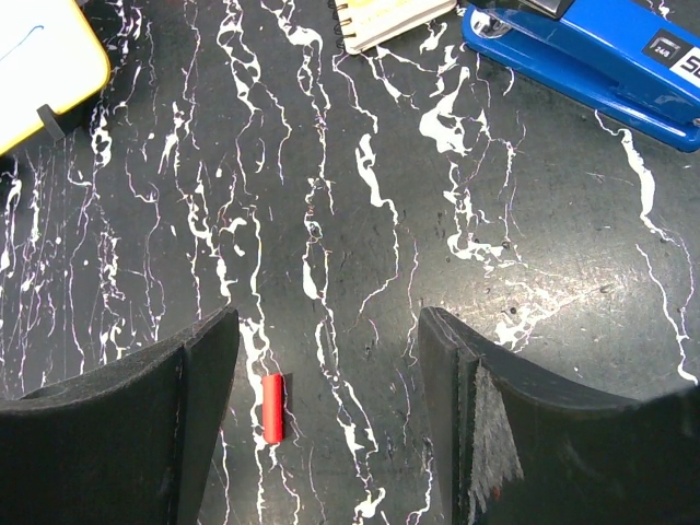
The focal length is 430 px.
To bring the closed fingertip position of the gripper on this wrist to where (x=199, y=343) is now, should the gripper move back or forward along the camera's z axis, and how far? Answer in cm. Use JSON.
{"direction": "back", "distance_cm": 4.3}

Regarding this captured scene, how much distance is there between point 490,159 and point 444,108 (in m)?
0.046

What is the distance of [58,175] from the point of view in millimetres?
414

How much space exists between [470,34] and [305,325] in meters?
0.209

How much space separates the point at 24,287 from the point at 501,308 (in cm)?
42.8

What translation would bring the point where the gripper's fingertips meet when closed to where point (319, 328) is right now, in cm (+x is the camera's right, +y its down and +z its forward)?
(-1.2, 2.3, 12.8)

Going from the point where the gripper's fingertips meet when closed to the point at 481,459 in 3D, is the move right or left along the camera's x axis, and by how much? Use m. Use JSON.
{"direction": "right", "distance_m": 0.034}

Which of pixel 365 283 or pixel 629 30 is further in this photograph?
pixel 365 283

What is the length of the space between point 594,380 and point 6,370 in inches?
18.89

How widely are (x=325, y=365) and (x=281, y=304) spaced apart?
52 millimetres

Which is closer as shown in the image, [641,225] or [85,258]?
[641,225]

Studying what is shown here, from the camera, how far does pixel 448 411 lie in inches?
4.26

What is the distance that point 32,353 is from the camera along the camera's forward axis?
38.5cm

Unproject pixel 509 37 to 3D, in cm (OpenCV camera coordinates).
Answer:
(9.3, -13.5, 25.1)

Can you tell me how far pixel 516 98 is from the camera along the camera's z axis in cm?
25.2

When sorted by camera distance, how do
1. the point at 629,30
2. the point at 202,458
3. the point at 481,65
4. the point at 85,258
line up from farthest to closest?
the point at 85,258, the point at 481,65, the point at 629,30, the point at 202,458

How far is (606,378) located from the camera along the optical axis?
0.211 meters

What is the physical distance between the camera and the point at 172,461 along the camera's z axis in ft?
0.292

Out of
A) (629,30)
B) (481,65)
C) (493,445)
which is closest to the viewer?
(493,445)

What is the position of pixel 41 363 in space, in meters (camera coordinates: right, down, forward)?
(-0.275, 0.086, 0.378)

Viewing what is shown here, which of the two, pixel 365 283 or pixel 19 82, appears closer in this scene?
pixel 365 283

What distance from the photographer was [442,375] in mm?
114

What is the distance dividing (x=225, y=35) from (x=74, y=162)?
19.2cm

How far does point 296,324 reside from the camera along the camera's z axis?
0.284m

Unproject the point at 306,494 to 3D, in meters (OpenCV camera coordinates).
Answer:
(-0.027, 0.140, 0.261)

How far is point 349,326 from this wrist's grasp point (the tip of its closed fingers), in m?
0.122

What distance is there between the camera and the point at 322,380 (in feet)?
0.887
